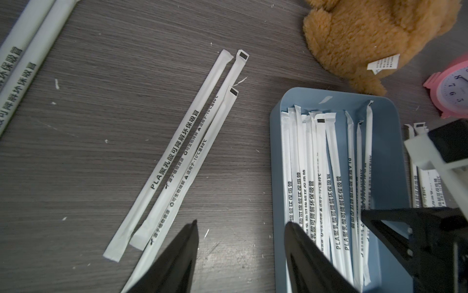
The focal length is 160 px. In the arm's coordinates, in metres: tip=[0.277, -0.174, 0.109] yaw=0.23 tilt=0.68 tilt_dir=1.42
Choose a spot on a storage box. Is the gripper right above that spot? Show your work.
Storage box: pixel (390, 279)
Spot straight below the gripper: (213, 202)
Offset right in the picture ≈ 0.233 m
Offset up in the picture ≈ -0.100 m
Picture right, in the arm's axes = (cos(yaw), sin(yaw)) = (cos(0.23), sin(0.23)) = (0.974, 0.228)
Picture up, in the arm's axes = (-sin(yaw), cos(yaw)) = (-0.228, 0.974)
Move = offset right * picture right + offset up * picture up = 0.233 * (0.974, 0.228) + (-0.100) * (-0.228, 0.974) = (0.250, -0.044) m
New position = tip + move = (0.277, -0.174) + (0.250, -0.044) = (0.527, -0.218) m
Length of the move = sqrt(0.250^2 + (-0.044)^2) = 0.254 m
Lined up (within 0.02 m)? 0.254 >= 0.02, so no
